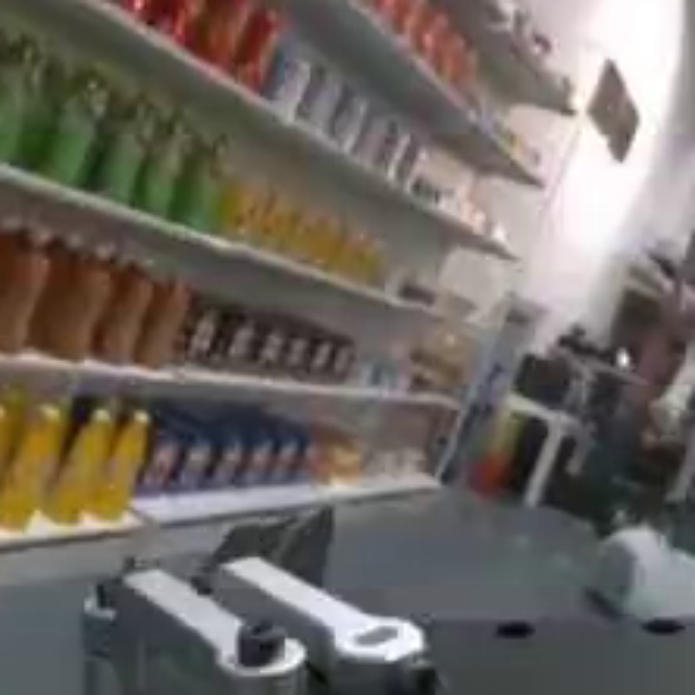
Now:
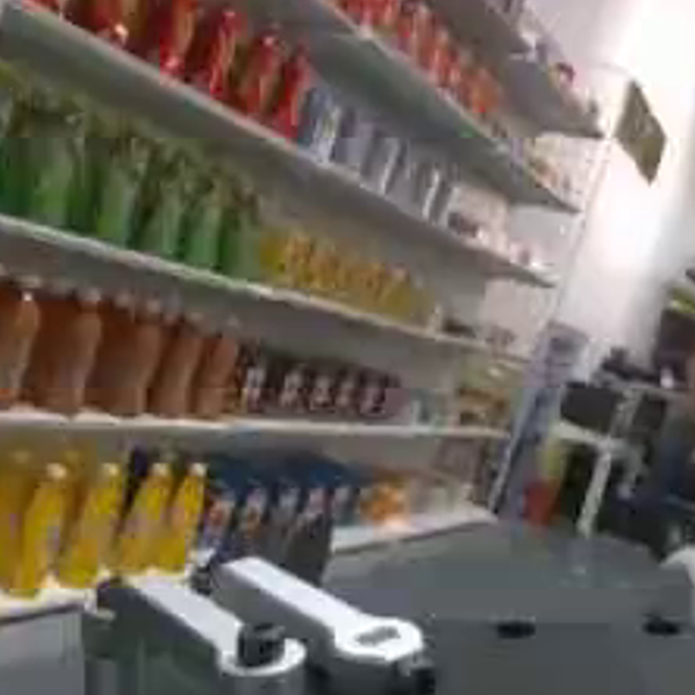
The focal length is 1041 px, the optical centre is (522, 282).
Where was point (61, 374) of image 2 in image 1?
[4, 312]
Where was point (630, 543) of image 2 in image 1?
[574, 519]
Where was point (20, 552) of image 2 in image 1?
out of view
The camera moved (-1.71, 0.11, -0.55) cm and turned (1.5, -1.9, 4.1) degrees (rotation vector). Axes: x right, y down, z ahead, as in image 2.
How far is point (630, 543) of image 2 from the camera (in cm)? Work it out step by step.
Match in image 1: (574, 519)
Lens distortion: small
Corrected for the turn = (574, 519) rotated by (-1.5, 1.9, -4.1) degrees = (627, 543)
Disparity in x = 627 − 630 = -3 px, too small to triangulate
Depth by eye ≈ 567.1 cm
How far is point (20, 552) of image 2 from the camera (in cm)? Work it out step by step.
Match in image 1: out of view, so can't triangulate
Depth by eye ≈ 175.5 cm
